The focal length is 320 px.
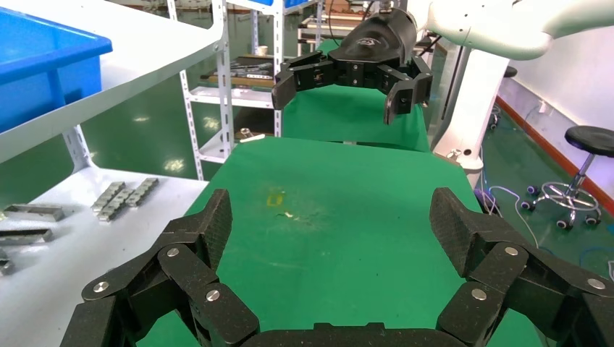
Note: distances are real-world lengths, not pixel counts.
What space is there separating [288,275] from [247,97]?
1.14 metres

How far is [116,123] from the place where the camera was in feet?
9.21

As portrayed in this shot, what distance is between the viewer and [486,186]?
227.4 cm

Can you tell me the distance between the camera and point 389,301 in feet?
1.53

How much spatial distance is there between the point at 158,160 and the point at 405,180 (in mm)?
2080

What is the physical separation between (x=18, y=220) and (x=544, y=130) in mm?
3540

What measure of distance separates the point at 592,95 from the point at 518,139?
2.236ft

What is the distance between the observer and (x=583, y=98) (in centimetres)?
243.0

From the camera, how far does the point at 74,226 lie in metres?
0.73

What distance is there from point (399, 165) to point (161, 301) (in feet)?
2.50

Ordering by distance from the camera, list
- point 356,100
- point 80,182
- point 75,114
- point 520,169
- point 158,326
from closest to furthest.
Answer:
point 75,114, point 158,326, point 80,182, point 356,100, point 520,169

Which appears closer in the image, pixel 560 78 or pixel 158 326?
pixel 158 326

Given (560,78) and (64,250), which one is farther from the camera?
(560,78)

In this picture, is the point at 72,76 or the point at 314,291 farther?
the point at 314,291

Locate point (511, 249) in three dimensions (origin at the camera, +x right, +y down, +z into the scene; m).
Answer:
(0.067, 0.024, 0.103)

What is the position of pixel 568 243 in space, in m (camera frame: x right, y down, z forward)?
(1.545, 0.391, 1.847)

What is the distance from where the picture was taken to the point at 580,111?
244.7cm

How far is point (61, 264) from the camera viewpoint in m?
0.64

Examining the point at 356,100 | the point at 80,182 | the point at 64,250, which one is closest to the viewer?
the point at 64,250

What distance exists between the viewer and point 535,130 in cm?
292.8

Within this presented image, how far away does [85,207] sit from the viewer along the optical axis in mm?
788

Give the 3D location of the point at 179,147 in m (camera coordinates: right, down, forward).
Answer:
(-1.011, -0.235, 2.487)

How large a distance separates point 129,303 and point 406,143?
1339 mm
